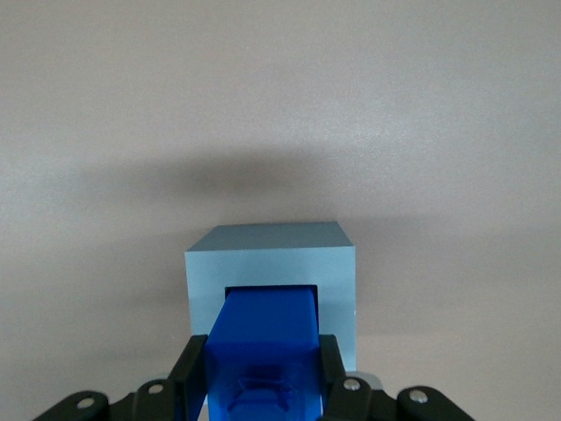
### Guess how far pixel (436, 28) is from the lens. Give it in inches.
about 10 in

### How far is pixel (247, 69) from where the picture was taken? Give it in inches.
about 10 in

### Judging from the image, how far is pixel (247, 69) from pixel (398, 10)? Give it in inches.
about 4 in

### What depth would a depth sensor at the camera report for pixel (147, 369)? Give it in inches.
about 12 in

